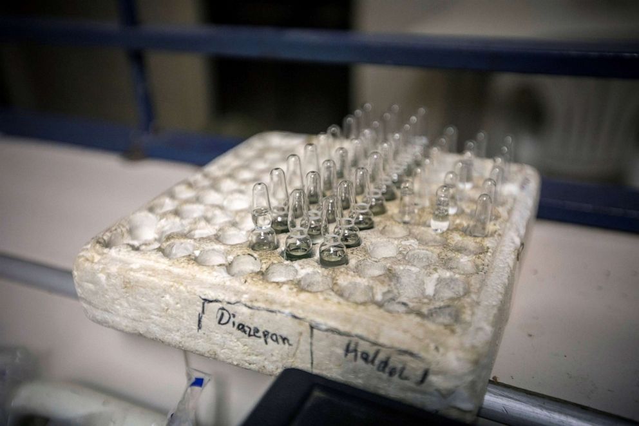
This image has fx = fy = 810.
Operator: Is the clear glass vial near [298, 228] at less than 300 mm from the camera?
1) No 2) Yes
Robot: 1
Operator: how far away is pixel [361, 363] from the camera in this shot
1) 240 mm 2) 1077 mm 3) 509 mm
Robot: 3
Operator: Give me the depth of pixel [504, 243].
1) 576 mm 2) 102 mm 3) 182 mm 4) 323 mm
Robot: 1
